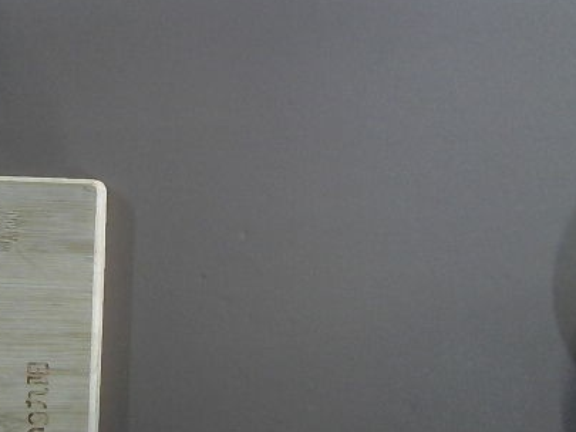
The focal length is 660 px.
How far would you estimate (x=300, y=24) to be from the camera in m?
0.335

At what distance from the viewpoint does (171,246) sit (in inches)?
12.88

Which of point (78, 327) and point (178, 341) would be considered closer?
point (78, 327)

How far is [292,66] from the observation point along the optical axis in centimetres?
33.5

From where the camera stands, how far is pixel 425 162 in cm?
34.6

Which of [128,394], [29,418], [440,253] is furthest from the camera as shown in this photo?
[440,253]

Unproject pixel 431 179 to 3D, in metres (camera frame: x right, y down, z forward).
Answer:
(0.073, -0.019, 0.347)

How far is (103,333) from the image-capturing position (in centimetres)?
32.2

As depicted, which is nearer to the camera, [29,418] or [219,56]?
[29,418]

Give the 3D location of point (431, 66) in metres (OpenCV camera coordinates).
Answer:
(0.073, -0.077, 0.346)

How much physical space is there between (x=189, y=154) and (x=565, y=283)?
0.674 ft

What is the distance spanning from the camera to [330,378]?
1.118 feet

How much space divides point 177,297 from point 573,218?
209mm

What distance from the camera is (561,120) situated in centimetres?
35.6

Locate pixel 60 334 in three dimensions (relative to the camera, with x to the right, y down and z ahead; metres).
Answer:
(-0.107, 0.056, 0.305)

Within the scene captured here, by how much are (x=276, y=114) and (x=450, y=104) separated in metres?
0.090

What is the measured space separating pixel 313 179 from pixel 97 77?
0.120 metres

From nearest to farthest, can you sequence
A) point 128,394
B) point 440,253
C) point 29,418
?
point 29,418 < point 128,394 < point 440,253

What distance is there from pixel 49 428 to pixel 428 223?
212mm

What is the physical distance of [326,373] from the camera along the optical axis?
1.117 feet

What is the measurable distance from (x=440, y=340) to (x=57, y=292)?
0.633 feet

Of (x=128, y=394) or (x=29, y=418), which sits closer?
(x=29, y=418)

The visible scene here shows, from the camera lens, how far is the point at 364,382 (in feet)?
1.126
